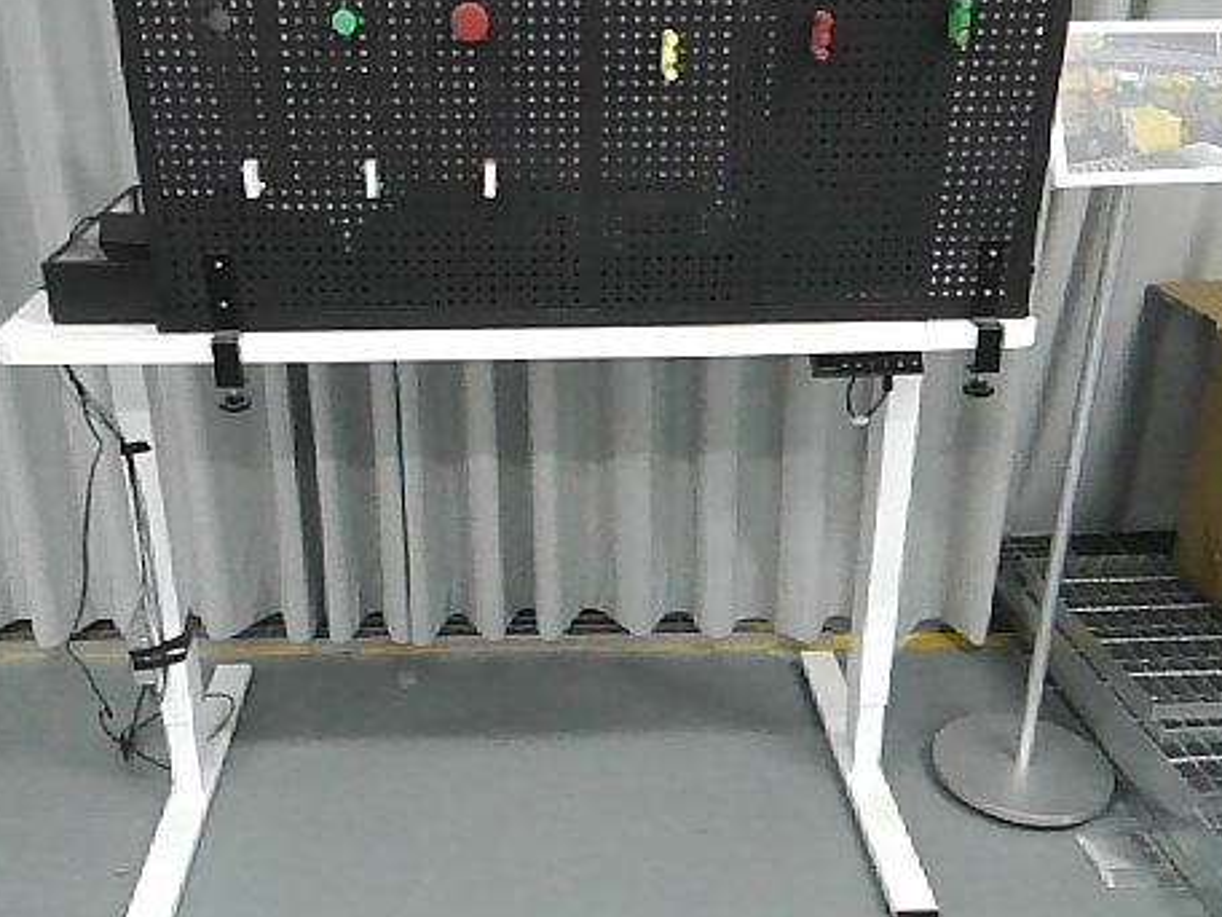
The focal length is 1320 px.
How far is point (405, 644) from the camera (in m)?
2.42
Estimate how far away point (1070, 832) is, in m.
2.02
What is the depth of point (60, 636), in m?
2.49
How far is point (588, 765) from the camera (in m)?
2.15
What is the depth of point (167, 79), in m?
1.38
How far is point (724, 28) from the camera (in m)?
1.38
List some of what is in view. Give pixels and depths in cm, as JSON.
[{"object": "metal sign stand", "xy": [1137, 103], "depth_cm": 166.2}, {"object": "black power cable", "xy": [164, 647], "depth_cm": 193.2}, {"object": "black perforated pegboard panel", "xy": [389, 108], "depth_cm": 137.1}, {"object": "white standing desk", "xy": [864, 701], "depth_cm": 204.4}]
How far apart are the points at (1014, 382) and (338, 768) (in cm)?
131.7
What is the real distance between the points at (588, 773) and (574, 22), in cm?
121.0
